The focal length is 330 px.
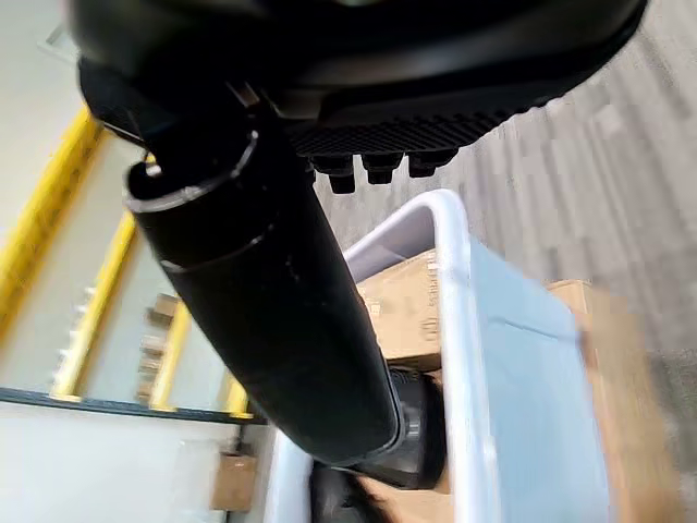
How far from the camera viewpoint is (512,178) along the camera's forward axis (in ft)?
3.114

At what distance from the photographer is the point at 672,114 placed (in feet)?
2.175

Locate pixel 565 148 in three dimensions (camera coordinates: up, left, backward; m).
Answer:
(0.312, -0.559, -0.841)

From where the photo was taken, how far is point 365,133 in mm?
67

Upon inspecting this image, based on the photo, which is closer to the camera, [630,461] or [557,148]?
[630,461]

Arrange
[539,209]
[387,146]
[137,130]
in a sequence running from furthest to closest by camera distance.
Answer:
1. [539,209]
2. [387,146]
3. [137,130]

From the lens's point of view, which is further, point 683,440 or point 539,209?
point 539,209

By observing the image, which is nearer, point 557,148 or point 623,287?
point 623,287

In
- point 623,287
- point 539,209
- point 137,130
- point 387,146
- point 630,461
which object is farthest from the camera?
point 539,209

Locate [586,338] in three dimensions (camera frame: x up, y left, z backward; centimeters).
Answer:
(-10.1, -35.7, -48.9)

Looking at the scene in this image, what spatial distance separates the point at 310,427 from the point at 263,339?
2.6cm

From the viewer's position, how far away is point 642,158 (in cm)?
68.4

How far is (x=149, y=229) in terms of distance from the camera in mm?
45

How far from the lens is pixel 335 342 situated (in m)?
0.061

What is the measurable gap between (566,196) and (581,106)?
0.267m

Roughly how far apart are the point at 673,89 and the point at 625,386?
64.2 cm

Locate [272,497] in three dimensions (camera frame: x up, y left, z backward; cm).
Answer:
(-34.6, 11.3, -50.1)

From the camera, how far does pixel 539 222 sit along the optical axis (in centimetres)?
82.6

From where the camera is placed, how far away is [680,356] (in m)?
0.518

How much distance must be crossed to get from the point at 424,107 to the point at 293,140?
26 mm

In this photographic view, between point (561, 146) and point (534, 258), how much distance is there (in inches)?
12.43

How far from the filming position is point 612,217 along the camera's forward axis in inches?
27.20

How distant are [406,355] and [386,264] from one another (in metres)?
0.137
